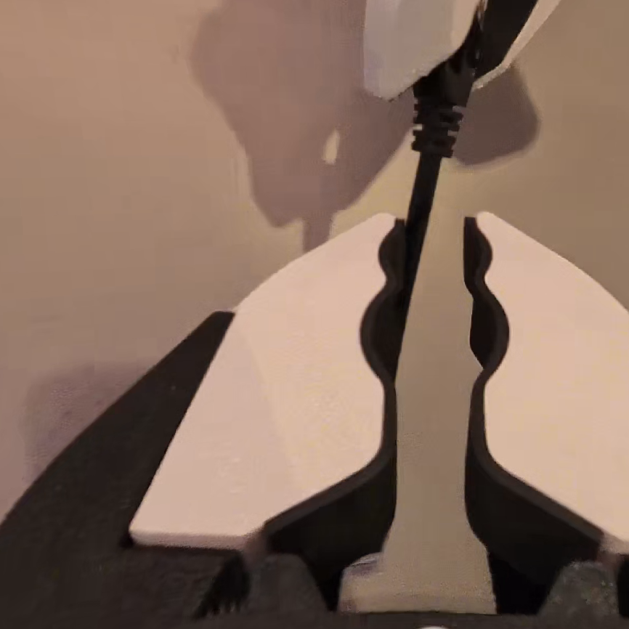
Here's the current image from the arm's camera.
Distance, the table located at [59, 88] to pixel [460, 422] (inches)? Approximately 8.2in.
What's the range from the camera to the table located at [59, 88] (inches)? Approximately 9.4in.
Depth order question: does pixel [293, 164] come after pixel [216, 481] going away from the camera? Yep.
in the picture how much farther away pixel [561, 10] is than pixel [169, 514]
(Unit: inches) Approximately 7.0in.
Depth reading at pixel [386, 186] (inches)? Approximately 9.8in.
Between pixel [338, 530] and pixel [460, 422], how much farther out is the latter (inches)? Approximately 7.3in.
